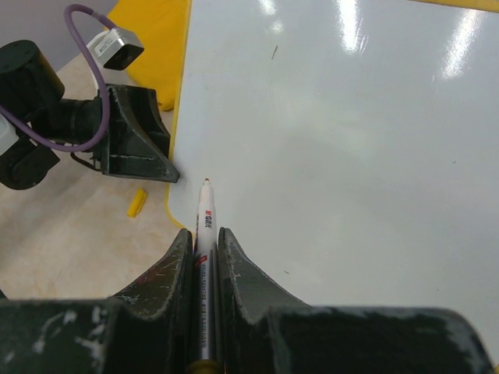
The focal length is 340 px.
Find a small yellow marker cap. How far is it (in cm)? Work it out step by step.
Pixel: (140, 198)
Endpoints: (130, 217), (144, 190)
Size in pixels = √((144 - 130)² + (217 - 190)²) = 30 px
Real size ≈ 4.1 cm
Depth = focal length · real size / size in pixels = 340 · 4.1 / 30 = 46.5 cm
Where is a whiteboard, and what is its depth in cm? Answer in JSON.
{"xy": [362, 120], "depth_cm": 25.8}
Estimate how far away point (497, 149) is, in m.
0.213
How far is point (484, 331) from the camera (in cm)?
24.7
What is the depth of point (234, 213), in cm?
36.1
